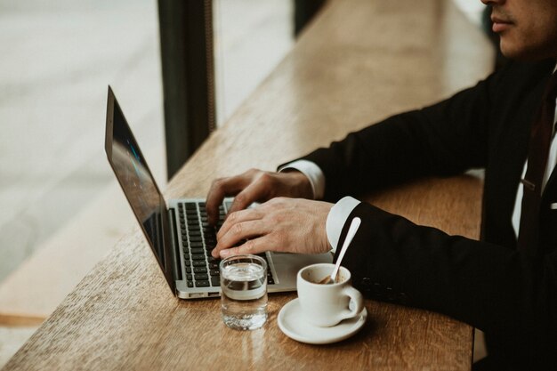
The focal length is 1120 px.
> Need depth of the metal spoon at (x=343, y=251) from the camera.
1: 1 foot
2: 5 feet
3: 2 feet
2
> I'd like the distance from the camera to the espresso cup at (x=327, y=295).
1: 3 feet
2: 7 feet
3: 11 feet
4: 4 feet
4
> The laptop keyboard at (x=203, y=245) closer than 9.6 feet to the lens?
1: No
2: Yes
2
